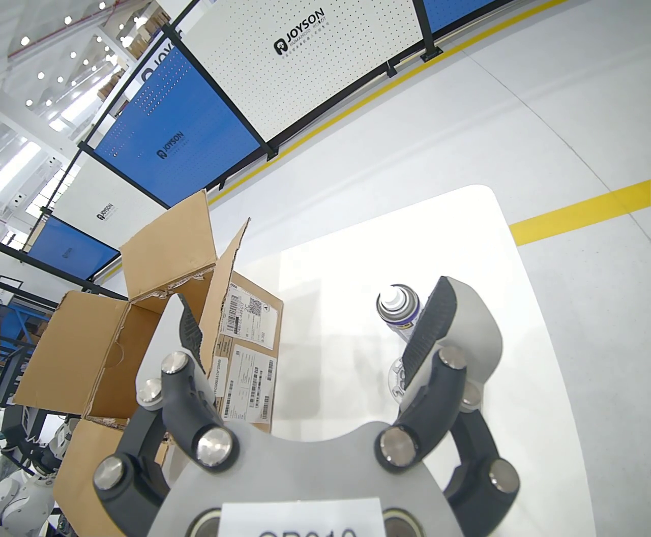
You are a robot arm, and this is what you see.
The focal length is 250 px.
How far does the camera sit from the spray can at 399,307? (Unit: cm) 24.7 cm
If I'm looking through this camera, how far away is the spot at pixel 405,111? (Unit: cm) 151.1 cm
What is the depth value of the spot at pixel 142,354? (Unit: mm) 509 mm
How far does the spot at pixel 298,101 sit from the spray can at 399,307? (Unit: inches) 89.6 in
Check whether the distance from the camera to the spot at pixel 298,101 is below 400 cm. yep
